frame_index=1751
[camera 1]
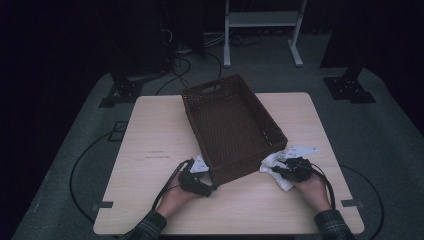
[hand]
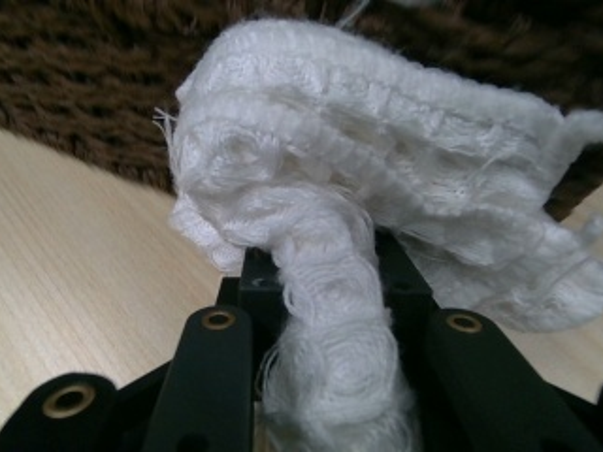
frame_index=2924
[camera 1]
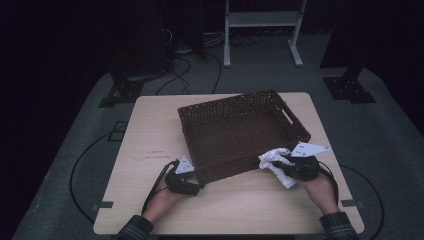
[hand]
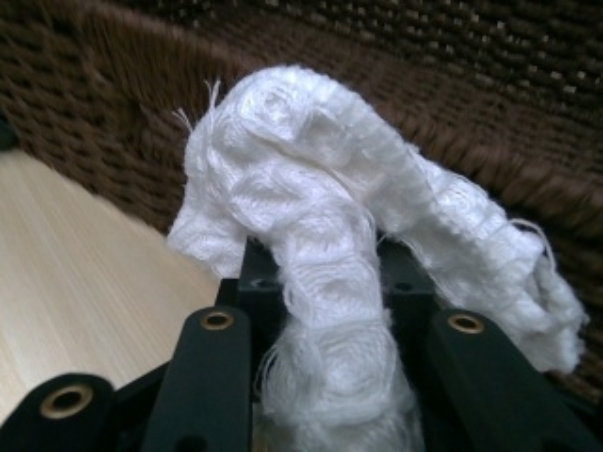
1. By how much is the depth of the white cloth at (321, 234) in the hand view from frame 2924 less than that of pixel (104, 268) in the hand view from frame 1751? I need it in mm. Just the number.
48
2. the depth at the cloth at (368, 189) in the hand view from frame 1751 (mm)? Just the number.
86
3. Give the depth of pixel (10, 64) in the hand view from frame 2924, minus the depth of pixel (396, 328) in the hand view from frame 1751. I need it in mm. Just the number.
102
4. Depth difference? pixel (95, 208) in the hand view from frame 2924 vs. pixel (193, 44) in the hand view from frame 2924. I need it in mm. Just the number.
118
